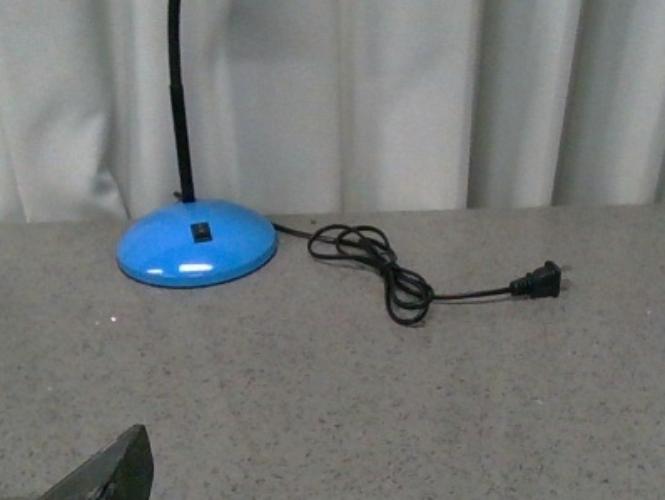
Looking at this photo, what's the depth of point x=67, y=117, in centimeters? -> 61.5 cm
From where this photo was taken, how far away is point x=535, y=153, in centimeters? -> 66.8 cm
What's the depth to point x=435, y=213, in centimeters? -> 67.1 cm
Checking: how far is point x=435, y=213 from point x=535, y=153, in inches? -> 4.6 in
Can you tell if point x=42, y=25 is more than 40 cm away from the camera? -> Yes
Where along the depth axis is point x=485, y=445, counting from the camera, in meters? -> 0.375 m
